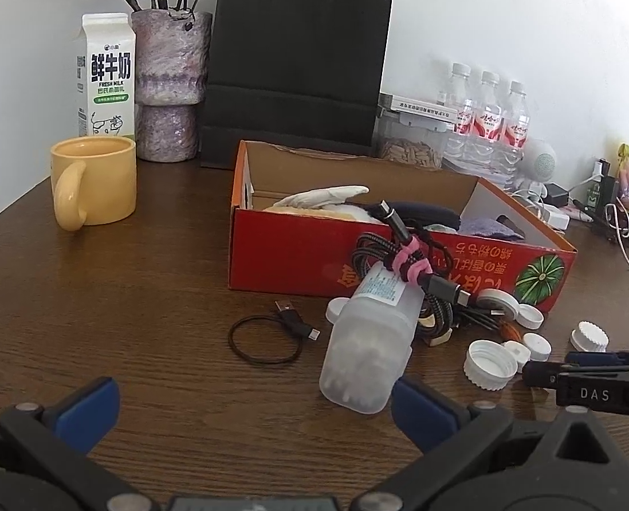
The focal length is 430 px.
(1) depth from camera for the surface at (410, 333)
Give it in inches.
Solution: 8.8 in.
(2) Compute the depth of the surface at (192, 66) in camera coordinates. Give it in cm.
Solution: 57.1 cm.
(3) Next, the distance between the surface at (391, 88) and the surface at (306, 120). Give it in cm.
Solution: 20.1 cm.
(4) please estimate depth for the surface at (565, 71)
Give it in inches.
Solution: 28.1 in.
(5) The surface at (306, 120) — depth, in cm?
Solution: 62.3 cm.
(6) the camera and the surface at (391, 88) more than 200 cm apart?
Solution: No.
